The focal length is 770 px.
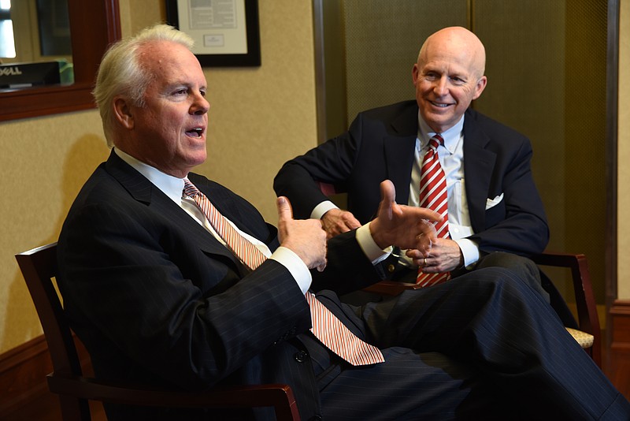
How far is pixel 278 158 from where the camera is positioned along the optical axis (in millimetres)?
4180

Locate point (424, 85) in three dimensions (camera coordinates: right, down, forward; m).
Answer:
(0.40, -0.46, 2.84)

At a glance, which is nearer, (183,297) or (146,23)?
(183,297)

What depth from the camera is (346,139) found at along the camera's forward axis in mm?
2984

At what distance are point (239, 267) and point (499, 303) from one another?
2.11ft

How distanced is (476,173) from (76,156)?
6.20ft

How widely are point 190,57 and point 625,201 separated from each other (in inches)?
97.9

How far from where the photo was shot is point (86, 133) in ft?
12.1

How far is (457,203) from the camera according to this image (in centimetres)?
282

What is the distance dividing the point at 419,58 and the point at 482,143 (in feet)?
1.32

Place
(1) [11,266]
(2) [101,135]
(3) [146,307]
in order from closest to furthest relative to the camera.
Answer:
(3) [146,307]
(1) [11,266]
(2) [101,135]

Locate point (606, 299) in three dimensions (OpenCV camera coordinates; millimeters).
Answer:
(1420, 431, 3762)

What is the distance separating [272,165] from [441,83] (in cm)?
157

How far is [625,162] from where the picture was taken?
143 inches

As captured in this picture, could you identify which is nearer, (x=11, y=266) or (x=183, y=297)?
(x=183, y=297)

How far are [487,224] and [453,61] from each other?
23.8 inches

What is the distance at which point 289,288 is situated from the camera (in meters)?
1.68

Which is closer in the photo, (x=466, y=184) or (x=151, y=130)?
(x=151, y=130)

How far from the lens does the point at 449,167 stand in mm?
2857

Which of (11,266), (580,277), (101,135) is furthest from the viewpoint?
(101,135)

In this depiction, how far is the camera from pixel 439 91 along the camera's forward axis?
278cm

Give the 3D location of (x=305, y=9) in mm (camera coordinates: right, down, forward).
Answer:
(-47, -1035, 3975)

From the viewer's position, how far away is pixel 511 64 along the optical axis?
3.90 metres
